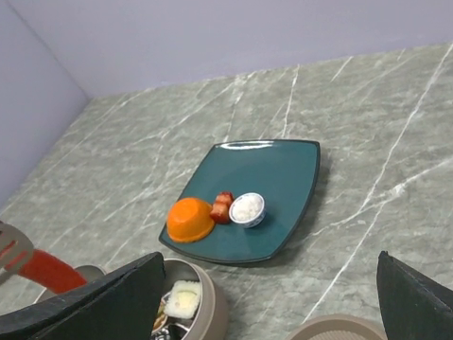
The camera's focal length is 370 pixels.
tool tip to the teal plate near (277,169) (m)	0.331
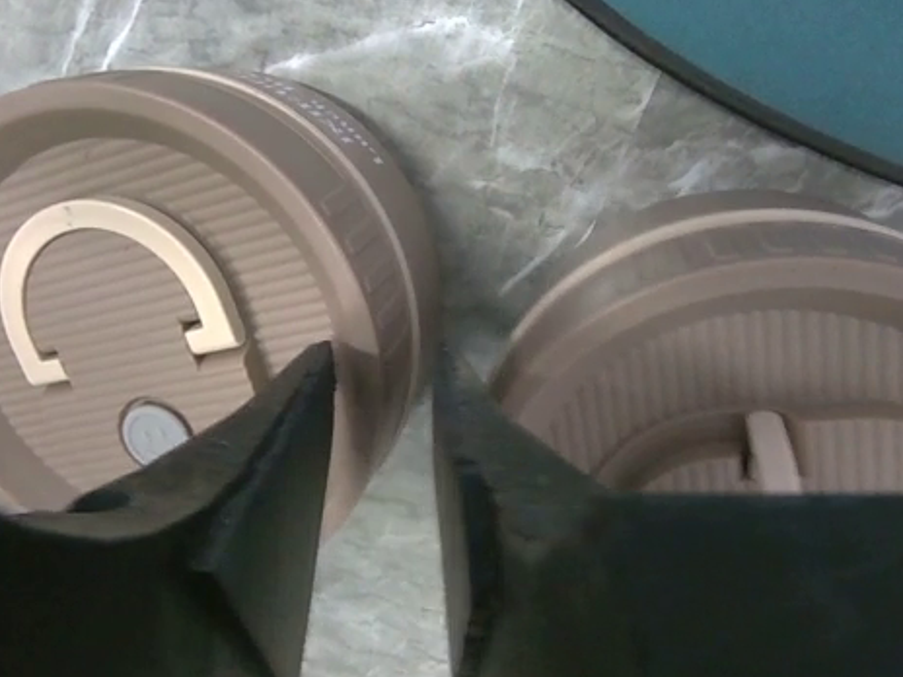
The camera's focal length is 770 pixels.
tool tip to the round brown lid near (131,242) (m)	0.055
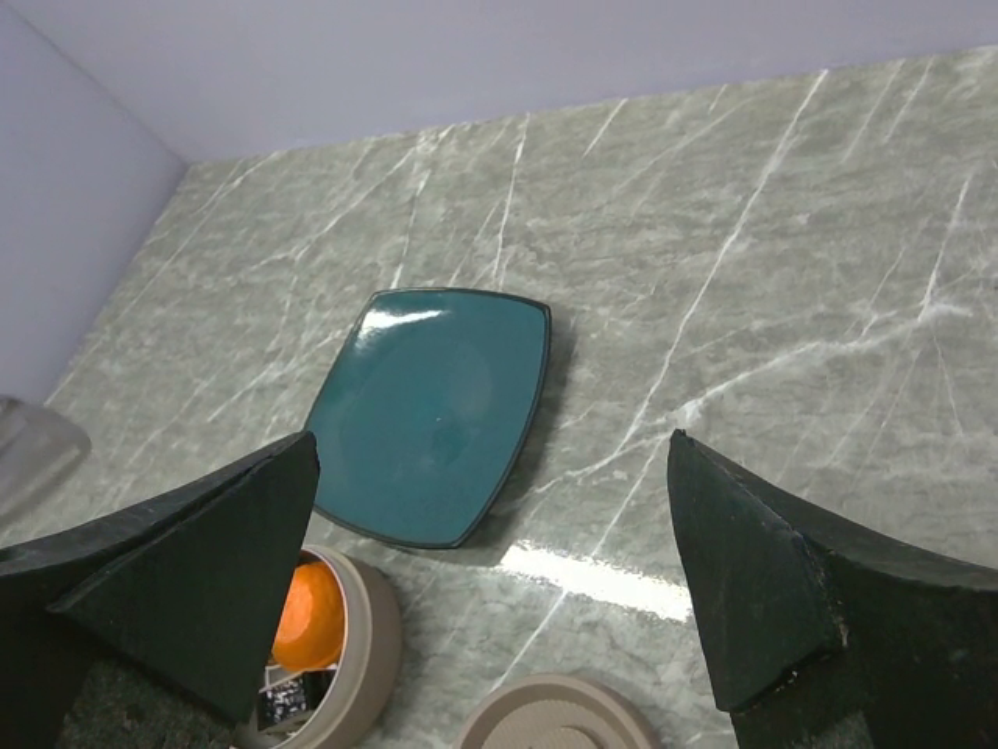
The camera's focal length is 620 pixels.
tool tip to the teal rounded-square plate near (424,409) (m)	0.288
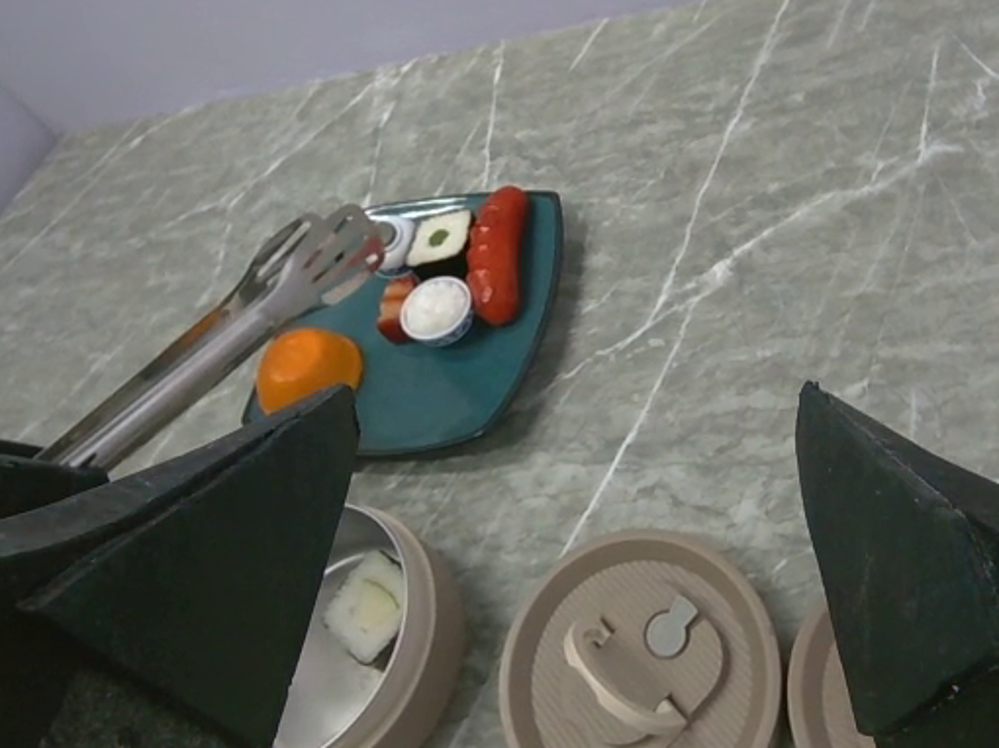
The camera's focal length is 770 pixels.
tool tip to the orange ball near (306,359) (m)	0.330
